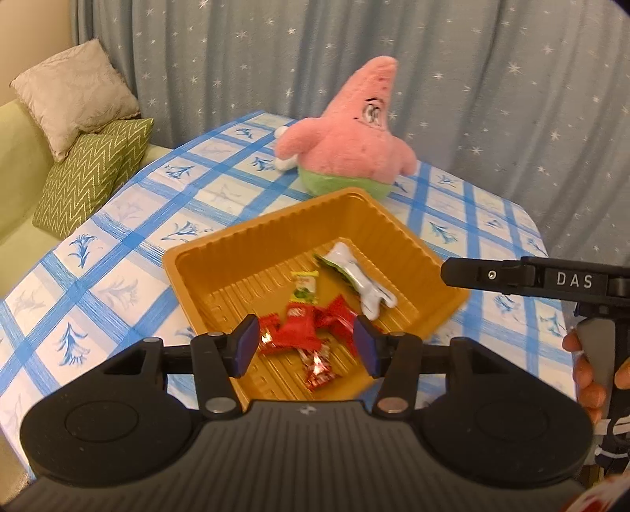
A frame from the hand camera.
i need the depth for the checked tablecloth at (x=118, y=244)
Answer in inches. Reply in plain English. About 13.8 inches from the camera.
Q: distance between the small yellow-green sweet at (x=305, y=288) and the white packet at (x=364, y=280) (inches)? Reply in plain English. approx 2.8 inches
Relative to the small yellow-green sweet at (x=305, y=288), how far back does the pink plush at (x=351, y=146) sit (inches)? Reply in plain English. 2.1 inches more distance.
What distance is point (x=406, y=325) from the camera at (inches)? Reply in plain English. Roughly 13.0 inches.
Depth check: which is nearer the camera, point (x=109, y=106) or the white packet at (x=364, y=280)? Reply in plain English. The white packet at (x=364, y=280), it seems.
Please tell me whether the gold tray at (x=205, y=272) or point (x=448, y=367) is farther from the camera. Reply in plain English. My answer is the gold tray at (x=205, y=272).
